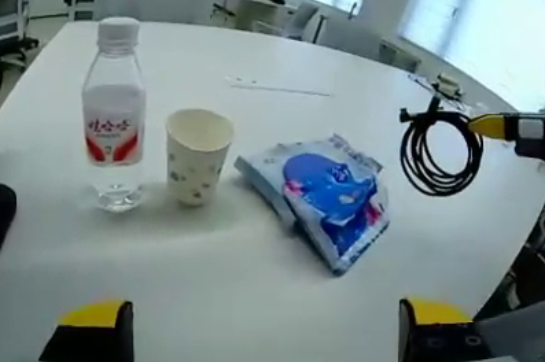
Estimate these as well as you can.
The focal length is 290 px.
Operator: Give me a length estimate for the paper cup at column 198, row 132.
[a] 9.5 centimetres [b] 2.1 centimetres [c] 19.9 centimetres [d] 4.5 centimetres
Robot: [a] 9.5 centimetres
Operator: Tell me how far it is between the bottle at column 113, row 93 and the blue snack packet at column 323, row 187.
[a] 46.3 centimetres [b] 25.1 centimetres
Robot: [b] 25.1 centimetres
Operator: Which one's nearer, the paper cup at column 198, row 132 or the blue snack packet at column 323, row 187?
[a] the paper cup [b] the blue snack packet
Robot: [a] the paper cup
